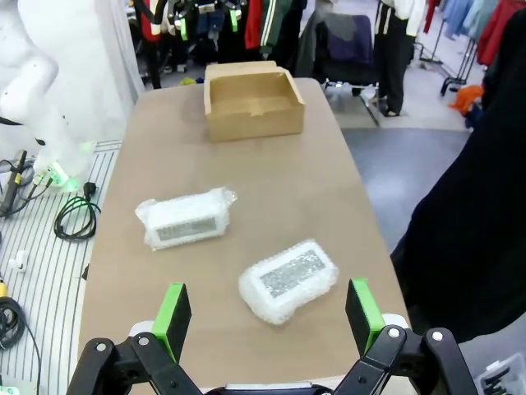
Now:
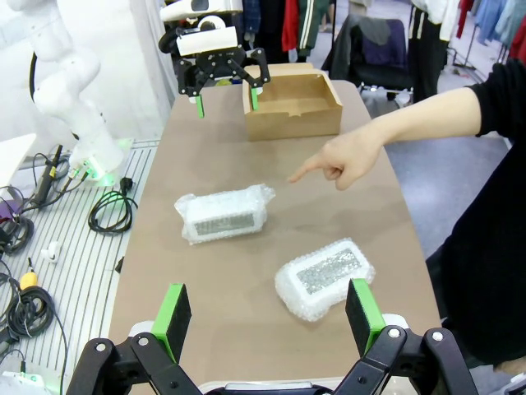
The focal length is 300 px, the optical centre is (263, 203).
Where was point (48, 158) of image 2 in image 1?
[12, 164]
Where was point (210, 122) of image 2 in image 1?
[173, 123]
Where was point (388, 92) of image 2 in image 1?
[353, 88]
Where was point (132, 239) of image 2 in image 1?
[97, 246]
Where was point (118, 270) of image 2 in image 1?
[85, 277]
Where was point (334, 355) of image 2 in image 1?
[302, 356]
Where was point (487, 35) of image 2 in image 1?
[455, 30]
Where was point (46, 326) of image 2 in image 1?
[18, 337]
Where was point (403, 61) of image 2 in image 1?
[368, 56]
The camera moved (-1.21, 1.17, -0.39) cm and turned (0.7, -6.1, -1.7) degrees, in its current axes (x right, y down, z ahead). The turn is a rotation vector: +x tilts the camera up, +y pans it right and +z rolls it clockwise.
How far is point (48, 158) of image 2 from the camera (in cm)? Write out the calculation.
Match in image 1: (12, 164)
Lens distortion: too large to triangulate
Estimated depth ~ 93.1 cm
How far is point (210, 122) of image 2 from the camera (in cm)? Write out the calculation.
Match in image 1: (173, 123)
Lens distortion: small
With the camera's turn undone = (173, 123) rotated by (-0.7, 6.1, 1.7) degrees = (209, 127)
Parallax in y = 127 - 122 = 5 px, too small to triangulate
Estimated depth ~ 83.0 cm
